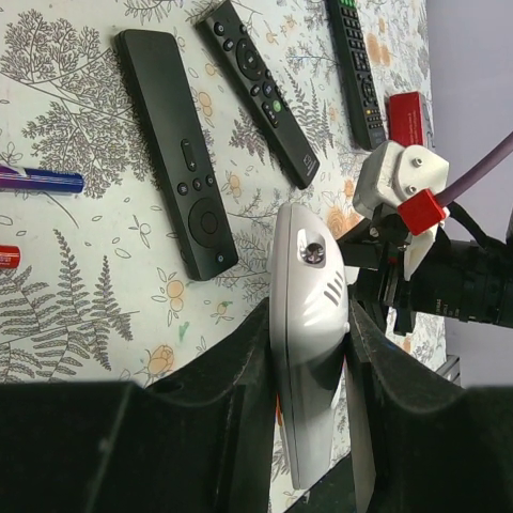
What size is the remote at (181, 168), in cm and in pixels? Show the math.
Physical span ≈ 15.0 cm
Edges: (142, 30), (213, 277)
Span in pixels = √((213 − 142)² + (277 − 30)²) = 257 px
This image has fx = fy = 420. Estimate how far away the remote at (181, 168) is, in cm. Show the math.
Distance = focal length × physical span / span in pixels = 420 × 15.0 / 257 = 24.5 cm
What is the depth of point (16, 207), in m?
0.189
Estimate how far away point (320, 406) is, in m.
0.129
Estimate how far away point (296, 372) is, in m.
0.116
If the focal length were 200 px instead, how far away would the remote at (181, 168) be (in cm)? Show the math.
Distance = focal length × physical span / span in pixels = 200 × 15.0 / 257 = 11.7 cm
